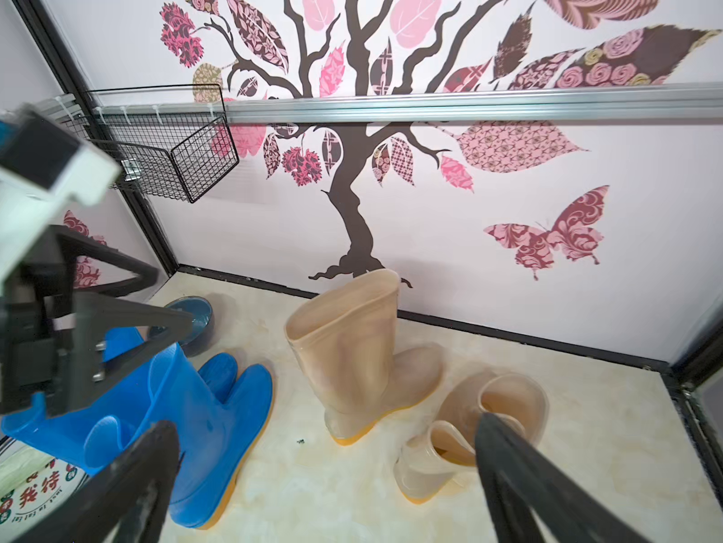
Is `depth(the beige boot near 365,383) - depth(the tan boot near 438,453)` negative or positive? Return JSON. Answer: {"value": "positive"}
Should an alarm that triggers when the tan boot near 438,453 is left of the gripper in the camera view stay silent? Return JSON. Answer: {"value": "yes"}
